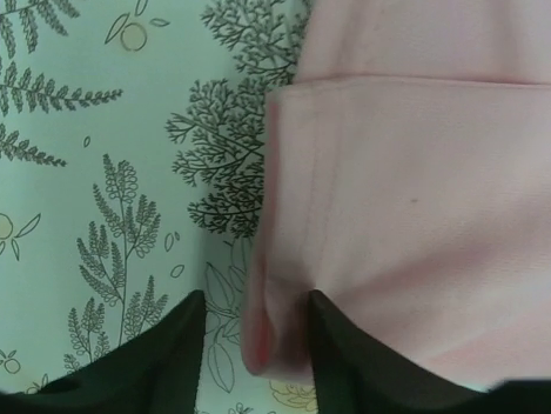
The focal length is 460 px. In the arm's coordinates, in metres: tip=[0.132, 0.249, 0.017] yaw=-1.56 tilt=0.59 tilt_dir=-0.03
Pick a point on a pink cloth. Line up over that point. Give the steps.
Pink cloth: at (451, 173)
Spot straight below the gripper: (255, 299)
Gap right in the picture ~ 0.057 m
Gap up in the picture ~ 0.041 m
Picture right, in the arm's axes = (cos(yaw), sin(yaw)) = (cos(-1.56), sin(-1.56)) = (0.011, -1.000)
Picture up, in the arm's axes = (-sin(yaw), cos(yaw)) = (1.000, 0.011)
Move = gap right * picture right + gap up * picture up = 0.057 * (0.011, -1.000) + 0.041 * (1.000, 0.011) = (0.042, -0.057) m
Target = tip + move = (0.132, 0.249) + (0.042, -0.057) = (0.174, 0.192) m
Distance to move = sqrt(0.042**2 + (-0.057)**2) = 0.071 m
Already lined up (within 0.02 m)? 0.071 >= 0.02, so no
